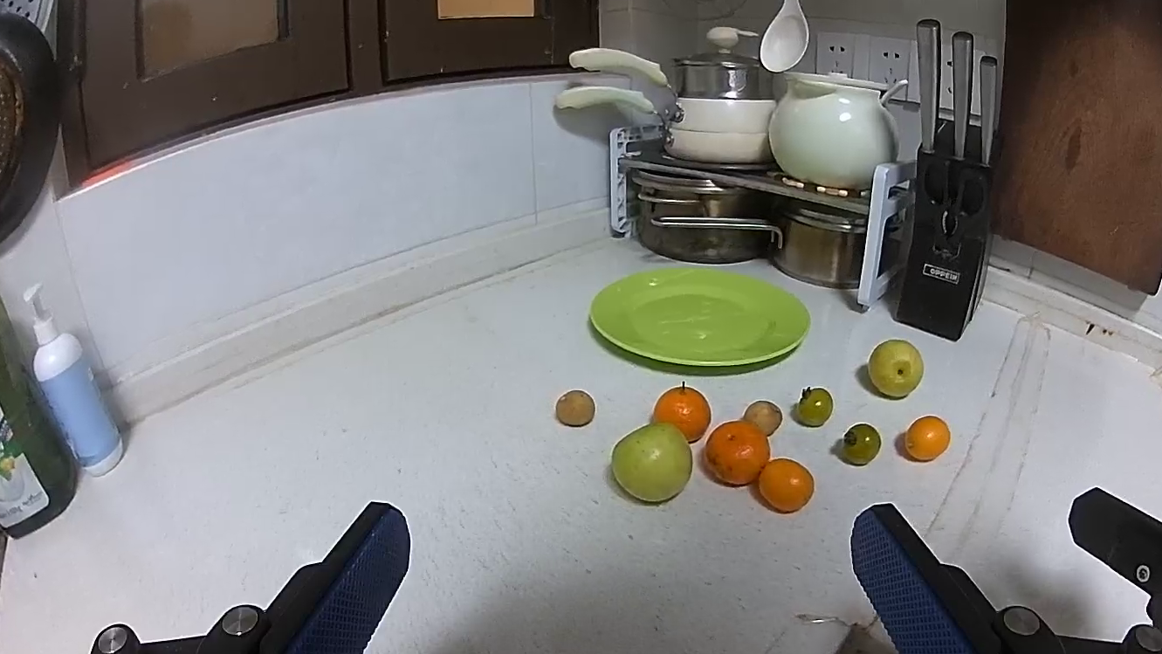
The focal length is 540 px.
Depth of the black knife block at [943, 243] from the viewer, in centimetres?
49.5 cm
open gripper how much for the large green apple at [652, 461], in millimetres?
52 mm
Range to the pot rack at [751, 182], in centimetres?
60.6 cm
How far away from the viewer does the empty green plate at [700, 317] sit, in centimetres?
55.8 cm
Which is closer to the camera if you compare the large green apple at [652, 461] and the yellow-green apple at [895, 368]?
the large green apple
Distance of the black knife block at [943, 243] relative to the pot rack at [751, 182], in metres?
0.236 m
